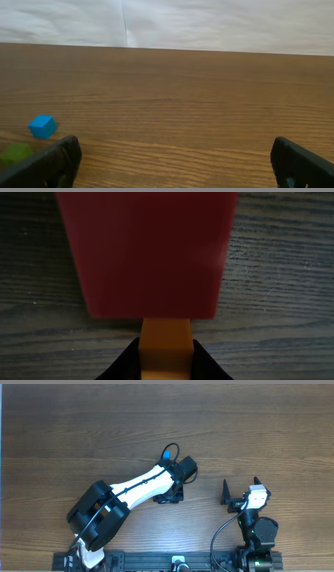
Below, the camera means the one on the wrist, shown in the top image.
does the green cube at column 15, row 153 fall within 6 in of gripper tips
no
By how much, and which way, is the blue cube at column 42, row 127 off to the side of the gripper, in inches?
left 8.5 in
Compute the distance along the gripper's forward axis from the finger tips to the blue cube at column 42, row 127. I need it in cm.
16.9 cm
